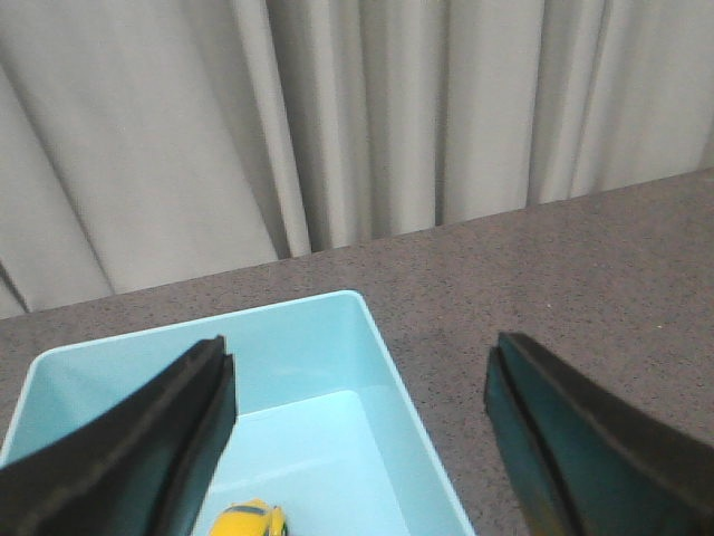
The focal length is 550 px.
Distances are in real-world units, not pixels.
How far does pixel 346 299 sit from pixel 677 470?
363 millimetres

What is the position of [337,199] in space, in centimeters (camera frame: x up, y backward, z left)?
(5.3, -65.8, 2.5)

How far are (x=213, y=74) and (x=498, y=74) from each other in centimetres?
32.1

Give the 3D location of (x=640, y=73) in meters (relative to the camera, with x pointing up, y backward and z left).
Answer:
(0.235, -0.763, -0.391)

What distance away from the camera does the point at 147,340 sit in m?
0.395

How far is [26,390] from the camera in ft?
1.153

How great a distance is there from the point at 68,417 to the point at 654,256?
0.606m

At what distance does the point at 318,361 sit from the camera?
445 millimetres

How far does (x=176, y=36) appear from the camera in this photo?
502mm

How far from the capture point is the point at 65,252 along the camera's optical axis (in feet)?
1.826

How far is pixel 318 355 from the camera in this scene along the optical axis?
1.450 feet

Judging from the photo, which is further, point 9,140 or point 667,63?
point 667,63

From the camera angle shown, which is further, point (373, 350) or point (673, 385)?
point (673, 385)

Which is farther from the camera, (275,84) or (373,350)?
(275,84)

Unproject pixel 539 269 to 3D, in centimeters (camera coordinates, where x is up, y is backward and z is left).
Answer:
(-3.0, -61.9, -20.5)

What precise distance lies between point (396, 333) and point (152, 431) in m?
0.465

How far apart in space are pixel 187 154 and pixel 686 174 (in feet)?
2.299

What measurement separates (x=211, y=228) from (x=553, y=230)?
1.370 ft

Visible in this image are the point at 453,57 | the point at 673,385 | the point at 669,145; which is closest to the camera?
the point at 673,385

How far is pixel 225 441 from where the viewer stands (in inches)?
4.21

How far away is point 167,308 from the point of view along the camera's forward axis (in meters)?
0.578

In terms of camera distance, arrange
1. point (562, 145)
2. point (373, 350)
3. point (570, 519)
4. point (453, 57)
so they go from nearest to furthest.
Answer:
point (570, 519) → point (373, 350) → point (453, 57) → point (562, 145)

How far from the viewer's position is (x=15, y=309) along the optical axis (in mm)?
579
